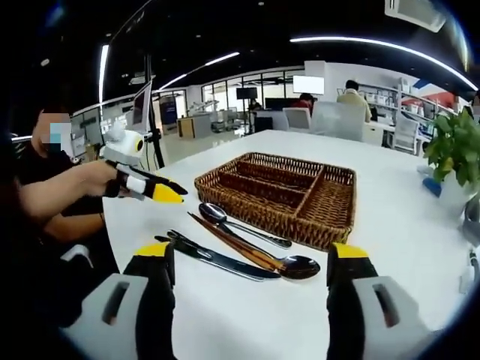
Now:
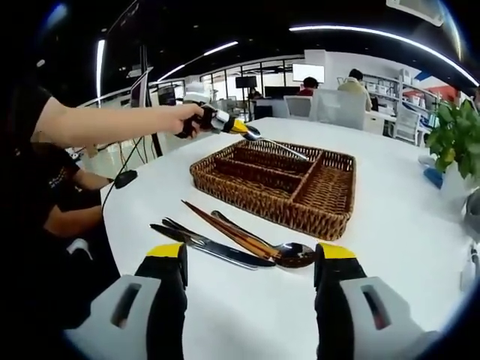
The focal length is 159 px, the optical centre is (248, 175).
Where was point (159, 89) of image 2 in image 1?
[160, 98]
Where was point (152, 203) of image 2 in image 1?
[156, 215]
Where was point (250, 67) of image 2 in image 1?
[251, 78]
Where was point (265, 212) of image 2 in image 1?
[269, 226]
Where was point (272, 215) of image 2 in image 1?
[276, 229]
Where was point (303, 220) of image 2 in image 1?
[306, 234]
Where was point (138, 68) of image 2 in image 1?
[140, 76]
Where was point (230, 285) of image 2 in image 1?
[237, 296]
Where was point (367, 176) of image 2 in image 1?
[367, 189]
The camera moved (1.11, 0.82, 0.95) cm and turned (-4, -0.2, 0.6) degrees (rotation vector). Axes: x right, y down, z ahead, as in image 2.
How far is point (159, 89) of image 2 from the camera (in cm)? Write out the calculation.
In image 1: (160, 98)
Lens distortion: too large to triangulate
Depth by eye ≈ 462.8 cm
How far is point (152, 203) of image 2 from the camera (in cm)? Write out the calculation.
In image 1: (156, 215)
Lens distortion: too large to triangulate
Depth by eye ≈ 32.9 cm
